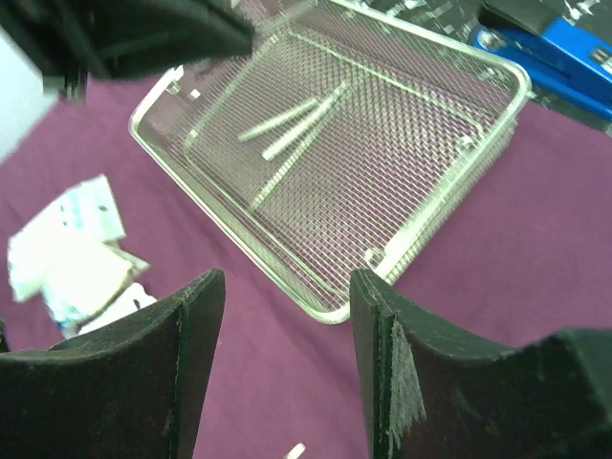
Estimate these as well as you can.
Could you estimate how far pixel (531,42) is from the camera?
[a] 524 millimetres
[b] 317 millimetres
[b] 317 millimetres
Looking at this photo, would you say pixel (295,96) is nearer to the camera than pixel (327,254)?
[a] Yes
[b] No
[b] No
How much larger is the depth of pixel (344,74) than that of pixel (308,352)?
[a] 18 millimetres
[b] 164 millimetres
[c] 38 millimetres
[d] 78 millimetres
[d] 78 millimetres
